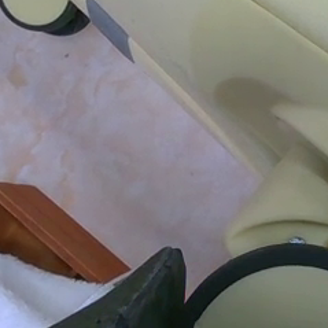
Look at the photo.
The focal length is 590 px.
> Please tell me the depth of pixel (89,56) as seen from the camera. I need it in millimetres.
467 millimetres
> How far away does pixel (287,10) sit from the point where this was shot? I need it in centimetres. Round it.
13 centimetres
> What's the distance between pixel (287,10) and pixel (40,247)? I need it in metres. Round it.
0.35 metres
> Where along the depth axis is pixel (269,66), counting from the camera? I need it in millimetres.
137 millimetres
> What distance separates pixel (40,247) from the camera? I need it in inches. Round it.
18 inches
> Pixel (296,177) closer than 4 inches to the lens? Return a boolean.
False
